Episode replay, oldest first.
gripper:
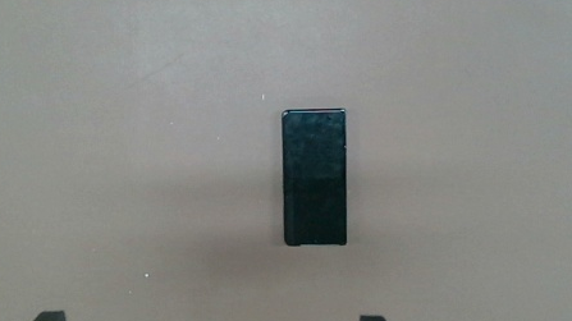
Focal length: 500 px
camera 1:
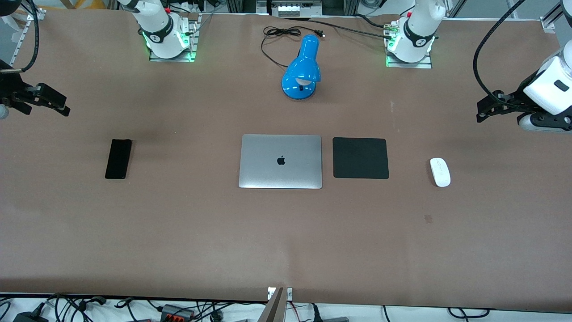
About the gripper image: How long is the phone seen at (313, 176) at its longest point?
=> I make the phone seen at (313, 176) about 155 millimeters.
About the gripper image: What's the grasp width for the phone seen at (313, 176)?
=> Close to 71 millimeters.
